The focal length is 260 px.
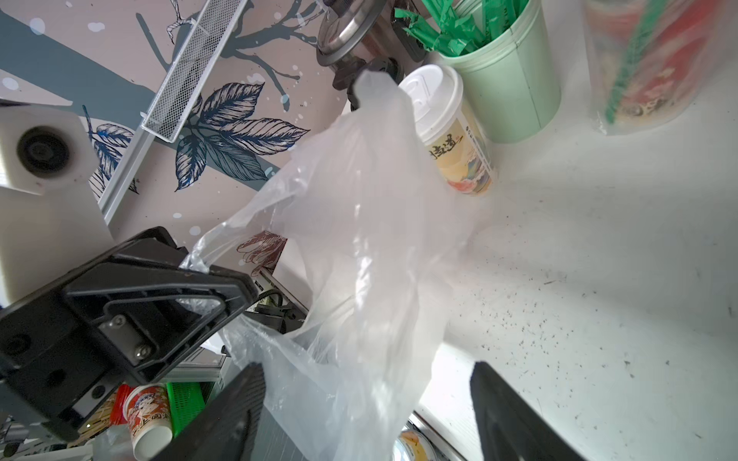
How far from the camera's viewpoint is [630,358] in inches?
9.24

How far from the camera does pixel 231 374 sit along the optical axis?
0.674 meters

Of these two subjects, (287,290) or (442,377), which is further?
(287,290)

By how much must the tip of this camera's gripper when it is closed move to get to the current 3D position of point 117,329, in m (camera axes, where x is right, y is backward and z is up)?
(-0.129, -0.038, 0.002)

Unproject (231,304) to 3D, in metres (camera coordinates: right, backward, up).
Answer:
(-0.073, -0.139, -0.038)

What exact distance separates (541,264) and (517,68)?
20.8cm

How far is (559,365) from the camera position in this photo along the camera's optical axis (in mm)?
265

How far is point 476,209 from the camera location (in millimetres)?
382

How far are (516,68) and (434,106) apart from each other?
0.116m

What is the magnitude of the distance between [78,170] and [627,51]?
376 millimetres

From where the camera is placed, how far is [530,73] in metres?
0.292

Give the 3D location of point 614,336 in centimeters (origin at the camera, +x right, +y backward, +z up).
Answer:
(23.5, -24.6, -9.7)

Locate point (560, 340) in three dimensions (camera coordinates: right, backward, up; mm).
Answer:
(203, -270, -110)

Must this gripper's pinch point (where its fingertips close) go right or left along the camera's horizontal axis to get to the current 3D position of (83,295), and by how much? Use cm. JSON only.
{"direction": "left", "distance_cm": 13.4}

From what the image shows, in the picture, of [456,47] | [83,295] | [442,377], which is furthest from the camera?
[442,377]

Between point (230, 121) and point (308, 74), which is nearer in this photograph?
point (230, 121)

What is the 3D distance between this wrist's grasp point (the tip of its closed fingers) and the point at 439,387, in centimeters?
29.3

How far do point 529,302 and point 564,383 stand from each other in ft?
0.254

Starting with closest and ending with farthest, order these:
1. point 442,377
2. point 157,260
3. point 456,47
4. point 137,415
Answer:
point 157,260
point 456,47
point 442,377
point 137,415

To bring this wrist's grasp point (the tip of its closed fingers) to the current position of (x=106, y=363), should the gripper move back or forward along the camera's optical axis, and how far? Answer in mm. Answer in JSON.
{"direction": "forward", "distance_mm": 47}

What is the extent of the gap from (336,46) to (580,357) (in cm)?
55.3

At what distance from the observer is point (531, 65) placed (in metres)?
0.286

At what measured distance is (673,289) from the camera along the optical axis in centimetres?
23.1

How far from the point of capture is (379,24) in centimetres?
45.0

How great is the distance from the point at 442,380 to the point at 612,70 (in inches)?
14.01

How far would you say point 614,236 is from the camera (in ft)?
0.882

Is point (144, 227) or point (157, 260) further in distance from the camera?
point (144, 227)
